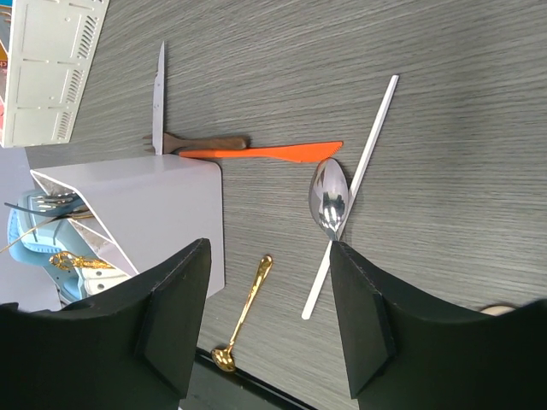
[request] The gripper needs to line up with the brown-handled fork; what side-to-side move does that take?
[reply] left 10.6 centimeters
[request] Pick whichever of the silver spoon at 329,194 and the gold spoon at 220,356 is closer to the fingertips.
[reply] the silver spoon
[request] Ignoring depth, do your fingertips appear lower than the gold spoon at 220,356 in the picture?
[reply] no
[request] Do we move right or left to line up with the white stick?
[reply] right
